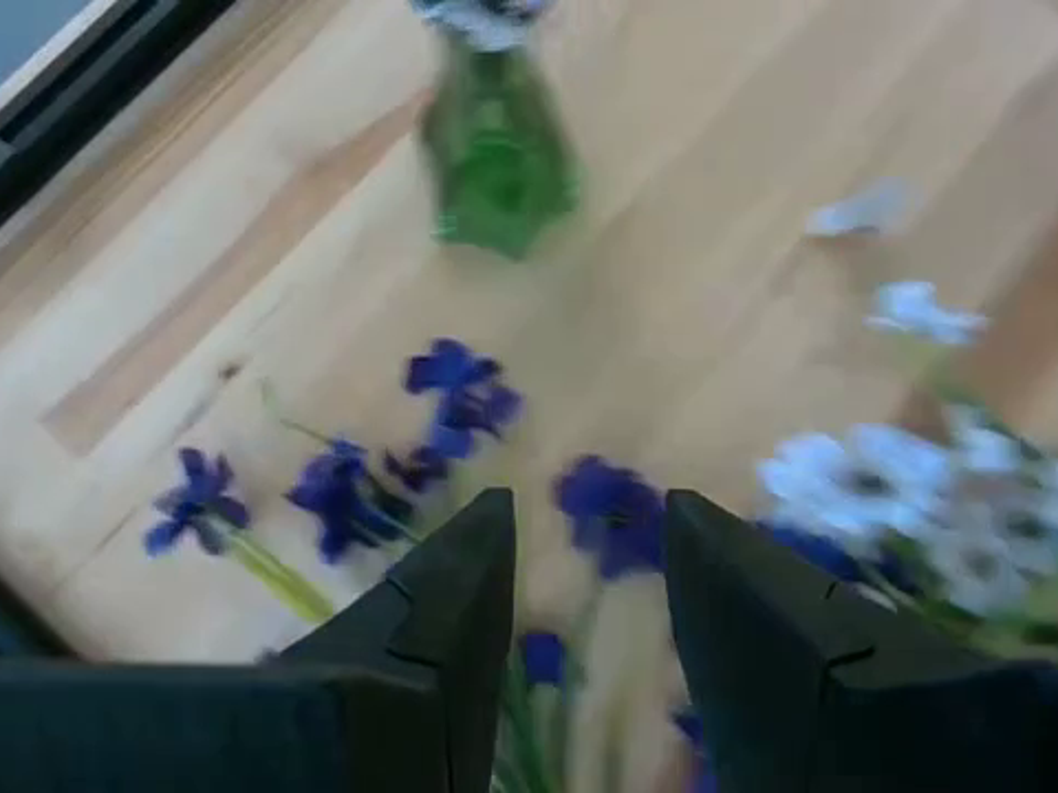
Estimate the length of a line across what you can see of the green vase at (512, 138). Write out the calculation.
True span ≈ 5.4 cm
Endpoints: (426, 153), (561, 131)
Span in pixels = √((561 - 426)² + (153 - 131)²) = 137 px
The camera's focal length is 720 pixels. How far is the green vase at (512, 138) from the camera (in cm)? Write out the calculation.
Distance = focal length × true span / span in pixels = 720 × 5.4 / 137 = 28.4 cm
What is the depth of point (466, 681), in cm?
6.6
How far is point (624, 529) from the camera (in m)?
0.258
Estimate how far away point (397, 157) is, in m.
0.289
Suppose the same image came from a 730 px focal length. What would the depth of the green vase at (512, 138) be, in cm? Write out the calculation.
Distance = focal length × true span / span in pixels = 730 × 5.4 / 137 = 28.8 cm
